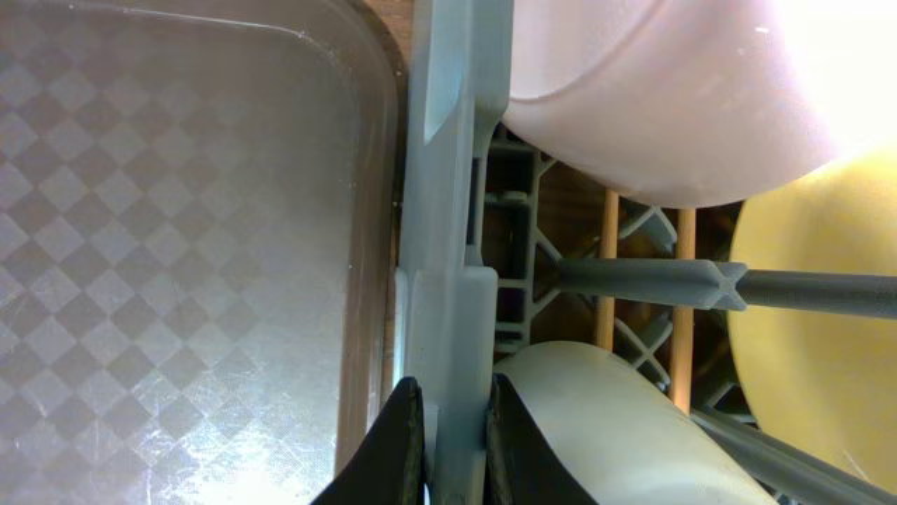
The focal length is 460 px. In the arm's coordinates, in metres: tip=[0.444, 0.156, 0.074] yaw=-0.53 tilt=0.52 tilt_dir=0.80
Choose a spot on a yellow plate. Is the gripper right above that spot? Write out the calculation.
Yellow plate: pixel (817, 226)
Going straight down, the gripper lands at: (443, 417)
Error right in the image ~ 0.147 m
Error up in the image ~ 0.051 m
Image right, in the arm's axes = (cos(yaw), sin(yaw)) = (cos(-0.53), sin(-0.53)) = (0.863, -0.506)
Image up, in the arm's axes = (-sin(yaw), cos(yaw)) = (0.506, 0.863)
Move = error right * image right + error up * image up = 0.147 * (0.863, -0.506) + 0.051 * (0.506, 0.863) = (0.153, -0.030) m
Target = tip + move = (0.444, 0.156) + (0.153, -0.030) = (0.597, 0.126) m
Distance to move = sqrt(0.153**2 + (-0.030)**2) = 0.156 m
Lined up (within 0.02 m)? 0.156 >= 0.02, so no
